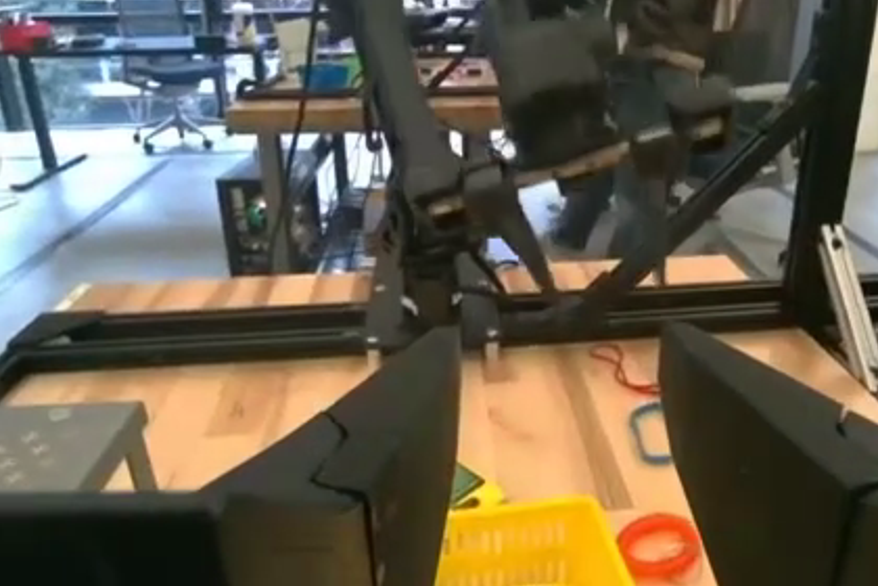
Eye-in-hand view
> Please find the distance between the yellow basket seen at (x=527, y=551) and the gripper's fingertips.
(a) 30 centimetres (b) 75 centimetres (c) 48 centimetres
a
